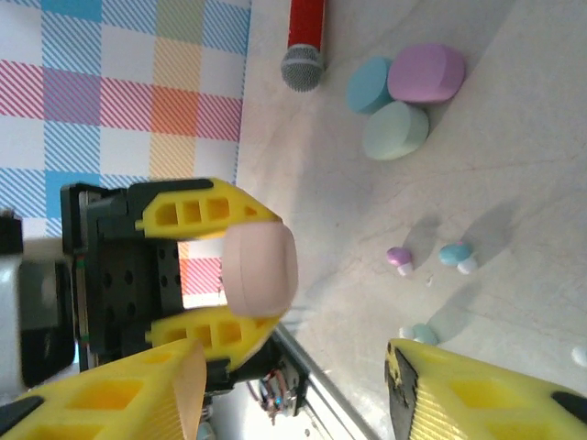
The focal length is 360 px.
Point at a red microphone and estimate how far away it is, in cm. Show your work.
Location: (303, 38)
Edges: (287, 45), (321, 46)
Apparent size = √((321 − 287)² + (46 − 45)²) = 34 px
Real size ≈ 4.0 cm
Distance = focal length × real size ÷ apparent size = 360 × 4.0 ÷ 34 = 42.4 cm
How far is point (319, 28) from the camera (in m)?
0.411
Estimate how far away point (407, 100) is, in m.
0.275
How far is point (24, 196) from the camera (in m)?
0.632
